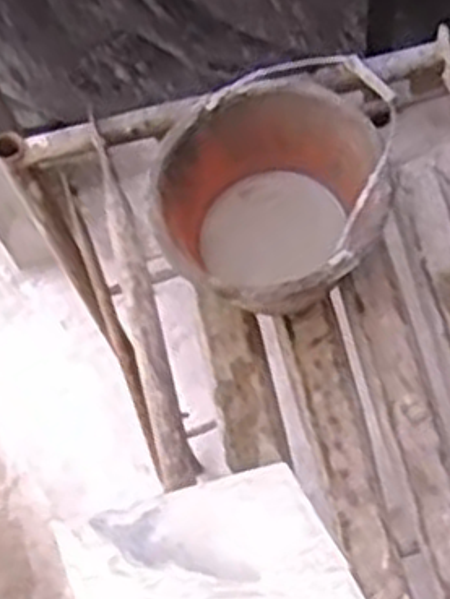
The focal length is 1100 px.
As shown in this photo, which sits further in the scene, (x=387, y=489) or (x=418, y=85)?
(x=418, y=85)

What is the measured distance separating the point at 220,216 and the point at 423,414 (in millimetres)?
368

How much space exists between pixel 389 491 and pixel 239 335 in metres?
0.281

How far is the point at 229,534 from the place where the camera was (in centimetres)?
42.6

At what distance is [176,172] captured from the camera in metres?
1.339

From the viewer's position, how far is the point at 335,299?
4.727 ft

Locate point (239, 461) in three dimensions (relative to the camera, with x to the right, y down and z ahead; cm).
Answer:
(1.8, 20.3, 136.9)

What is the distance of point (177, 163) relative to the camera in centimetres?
133.8

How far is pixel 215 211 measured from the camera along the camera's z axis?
1448mm

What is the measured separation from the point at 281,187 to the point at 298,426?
0.333 meters

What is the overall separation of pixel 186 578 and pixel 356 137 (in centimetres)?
98.5

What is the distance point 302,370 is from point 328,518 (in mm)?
195

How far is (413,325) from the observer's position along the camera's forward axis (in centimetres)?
141.0

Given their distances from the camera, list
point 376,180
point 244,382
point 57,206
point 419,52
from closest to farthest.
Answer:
point 376,180, point 244,382, point 419,52, point 57,206

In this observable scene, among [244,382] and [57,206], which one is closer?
[244,382]

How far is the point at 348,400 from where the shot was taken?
137.4 cm

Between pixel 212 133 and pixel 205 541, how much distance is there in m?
0.962

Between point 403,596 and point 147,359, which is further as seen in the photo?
point 147,359

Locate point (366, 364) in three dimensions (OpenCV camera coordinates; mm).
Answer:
(181, 83, 1395)

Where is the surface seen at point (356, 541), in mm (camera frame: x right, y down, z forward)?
(157, 289, 1292)

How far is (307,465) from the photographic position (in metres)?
1.347

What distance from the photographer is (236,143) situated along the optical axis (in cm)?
134.8

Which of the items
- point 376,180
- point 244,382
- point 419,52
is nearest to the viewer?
point 376,180
